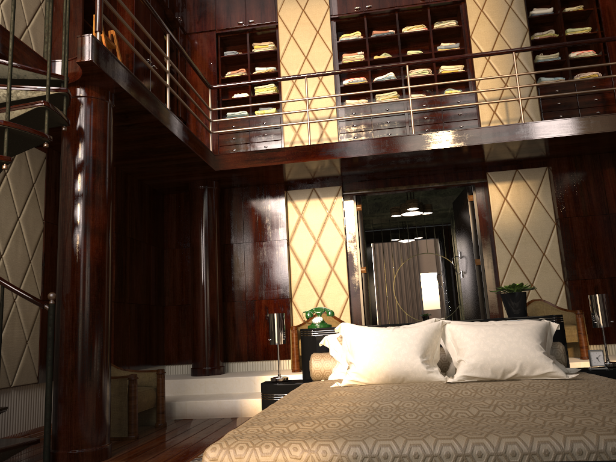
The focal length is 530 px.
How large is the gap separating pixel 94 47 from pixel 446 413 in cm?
271

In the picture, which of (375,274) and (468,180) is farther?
(375,274)

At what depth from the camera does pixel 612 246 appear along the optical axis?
508cm

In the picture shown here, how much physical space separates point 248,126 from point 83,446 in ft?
13.0

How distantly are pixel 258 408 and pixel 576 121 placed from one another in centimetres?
366

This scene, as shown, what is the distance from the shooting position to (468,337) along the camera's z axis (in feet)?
8.09

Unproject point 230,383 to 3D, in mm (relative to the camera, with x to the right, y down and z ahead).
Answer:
(-694, 1358, 4749)

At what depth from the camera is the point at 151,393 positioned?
397 cm

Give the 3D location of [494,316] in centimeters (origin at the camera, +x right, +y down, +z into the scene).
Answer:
(187, 86, 535)

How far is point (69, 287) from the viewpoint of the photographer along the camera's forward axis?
3.05 m

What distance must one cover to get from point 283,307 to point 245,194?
4.21 ft

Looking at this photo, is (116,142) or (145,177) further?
(145,177)

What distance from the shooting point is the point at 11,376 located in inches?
144

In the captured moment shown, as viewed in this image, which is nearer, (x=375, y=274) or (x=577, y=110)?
(x=577, y=110)

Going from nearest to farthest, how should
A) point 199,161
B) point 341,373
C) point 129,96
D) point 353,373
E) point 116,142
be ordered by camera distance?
point 353,373 → point 341,373 → point 129,96 → point 116,142 → point 199,161

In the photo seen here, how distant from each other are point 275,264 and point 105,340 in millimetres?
2596

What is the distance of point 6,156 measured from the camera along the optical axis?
95.7 inches

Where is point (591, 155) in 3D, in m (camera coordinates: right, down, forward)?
(2.79, -0.74, 5.26)

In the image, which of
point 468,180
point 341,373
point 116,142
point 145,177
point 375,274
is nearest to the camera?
point 341,373

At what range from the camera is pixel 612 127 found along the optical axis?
15.2 ft

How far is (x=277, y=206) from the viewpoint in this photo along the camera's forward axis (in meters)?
5.65

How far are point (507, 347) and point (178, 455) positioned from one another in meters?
1.89

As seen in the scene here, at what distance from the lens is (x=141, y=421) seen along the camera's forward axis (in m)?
4.07
